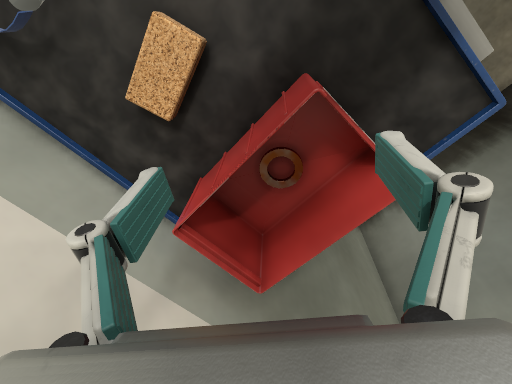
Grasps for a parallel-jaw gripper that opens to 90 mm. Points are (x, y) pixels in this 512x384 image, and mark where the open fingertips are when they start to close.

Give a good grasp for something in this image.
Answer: [[136, 50], [198, 85]]

